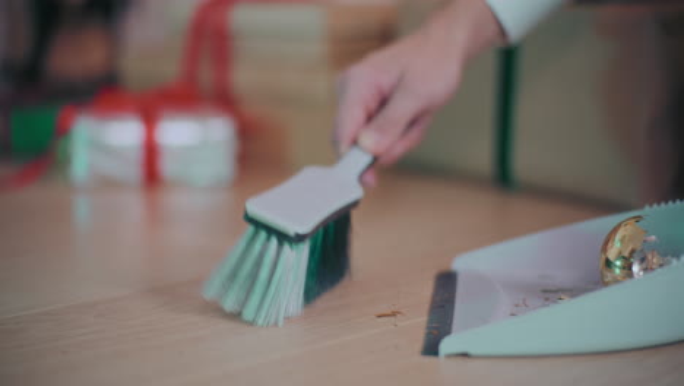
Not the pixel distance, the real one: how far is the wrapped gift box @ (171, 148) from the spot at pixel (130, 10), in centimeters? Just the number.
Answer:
63.8
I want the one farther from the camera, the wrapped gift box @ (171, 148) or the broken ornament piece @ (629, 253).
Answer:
wrapped gift box
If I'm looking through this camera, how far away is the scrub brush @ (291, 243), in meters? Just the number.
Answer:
0.999
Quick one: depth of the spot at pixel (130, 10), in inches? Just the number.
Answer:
85.3
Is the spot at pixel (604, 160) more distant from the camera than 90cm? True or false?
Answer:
True
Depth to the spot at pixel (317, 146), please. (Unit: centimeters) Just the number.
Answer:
164.1
